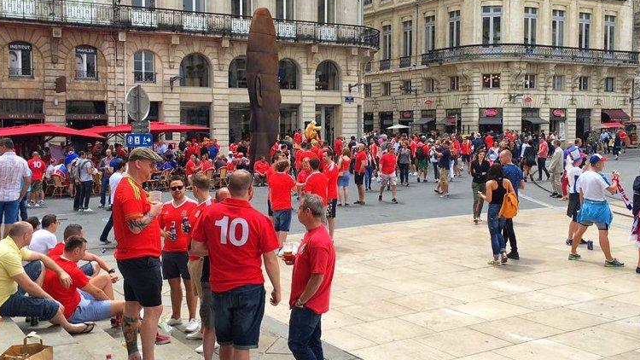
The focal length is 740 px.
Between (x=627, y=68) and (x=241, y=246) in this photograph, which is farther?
(x=627, y=68)

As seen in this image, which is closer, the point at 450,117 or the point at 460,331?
the point at 460,331

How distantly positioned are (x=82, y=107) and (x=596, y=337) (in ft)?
101

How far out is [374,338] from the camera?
8.23 metres

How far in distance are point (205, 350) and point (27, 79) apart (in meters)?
29.8

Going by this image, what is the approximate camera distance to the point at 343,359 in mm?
7512

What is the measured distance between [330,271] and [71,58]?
102 ft

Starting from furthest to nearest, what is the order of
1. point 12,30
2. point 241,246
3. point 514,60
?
point 514,60 → point 12,30 → point 241,246

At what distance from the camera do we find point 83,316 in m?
8.35

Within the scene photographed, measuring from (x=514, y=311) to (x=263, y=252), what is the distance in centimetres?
454

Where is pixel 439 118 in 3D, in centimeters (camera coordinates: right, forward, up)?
(888, 5447, 458)

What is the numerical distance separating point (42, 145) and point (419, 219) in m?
17.6

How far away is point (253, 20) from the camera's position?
25.9 m

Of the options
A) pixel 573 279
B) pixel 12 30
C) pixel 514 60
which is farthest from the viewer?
pixel 514 60

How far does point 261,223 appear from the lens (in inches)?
231

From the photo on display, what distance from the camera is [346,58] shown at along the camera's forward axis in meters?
41.9

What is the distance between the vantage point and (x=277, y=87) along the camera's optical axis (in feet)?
89.6

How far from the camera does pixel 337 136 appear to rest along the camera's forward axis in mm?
42385

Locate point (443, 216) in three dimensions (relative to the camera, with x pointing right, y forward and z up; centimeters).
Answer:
(311, 1853, -91)

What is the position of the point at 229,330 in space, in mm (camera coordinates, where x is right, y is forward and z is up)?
(-726, 5944, -1205)

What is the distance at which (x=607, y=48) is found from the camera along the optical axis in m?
54.5

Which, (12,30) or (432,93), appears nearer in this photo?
(12,30)

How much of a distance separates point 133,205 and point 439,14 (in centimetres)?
5035
